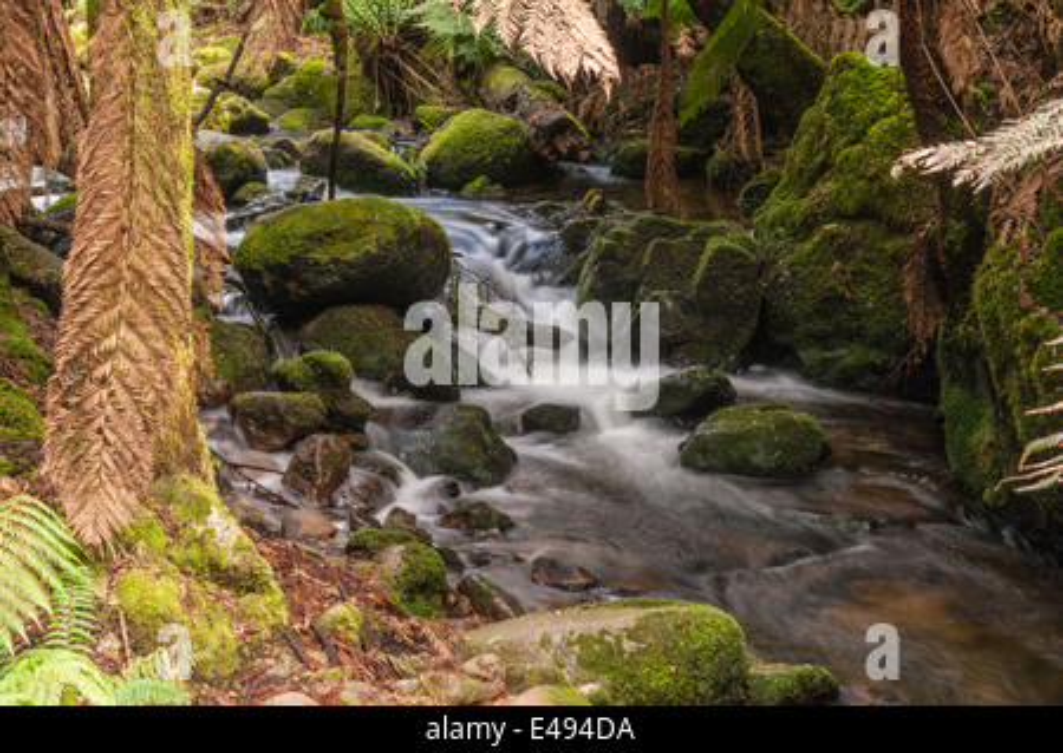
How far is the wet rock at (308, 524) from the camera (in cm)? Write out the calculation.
Edges: (281, 524), (334, 524)
Physical size ~ 29.7 cm
Apparent size = 334 - 281 = 53 px
Focal length ~ 780 px
Distance from the camera = focal length * physical size / apparent size = 780 * 29.7 / 53 = 437.1 cm
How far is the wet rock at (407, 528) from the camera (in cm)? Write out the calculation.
Edges: (382, 521), (433, 540)
Physical size ~ 32.3 cm
Apparent size = sqrt((433 - 382)**2 + (540 - 521)**2) = 54 px
Distance from the camera = focal length * physical size / apparent size = 780 * 32.3 / 54 = 466.6 cm
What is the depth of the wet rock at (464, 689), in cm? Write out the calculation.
Edges: (421, 687), (497, 687)
Physical size ~ 23.0 cm
Apparent size = 497 - 421 = 76 px
Distance from the camera = focal length * physical size / apparent size = 780 * 23.0 / 76 = 236.1 cm
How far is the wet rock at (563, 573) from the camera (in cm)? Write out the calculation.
Edges: (530, 567), (597, 582)
Physical size ~ 40.1 cm
Apparent size = sqrt((597 - 530)**2 + (582 - 567)**2) = 69 px
Distance from the camera = focal length * physical size / apparent size = 780 * 40.1 / 69 = 453.3 cm
